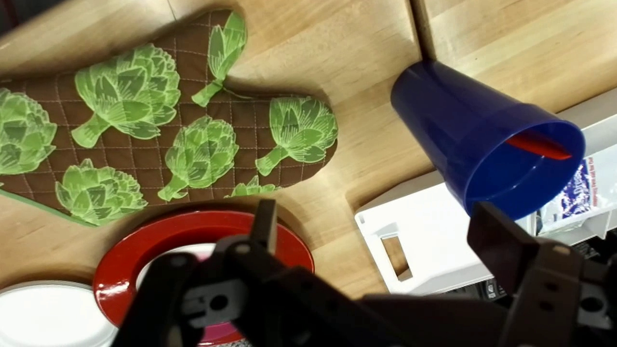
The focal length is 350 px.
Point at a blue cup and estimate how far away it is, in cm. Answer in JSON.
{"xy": [475, 130], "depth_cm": 24.0}
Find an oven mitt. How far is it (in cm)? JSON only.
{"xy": [193, 125], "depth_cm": 29.7}
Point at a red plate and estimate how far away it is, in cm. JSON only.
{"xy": [118, 270], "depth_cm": 38.7}
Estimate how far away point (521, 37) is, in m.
0.35
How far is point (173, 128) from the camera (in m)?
0.30
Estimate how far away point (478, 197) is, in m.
0.29
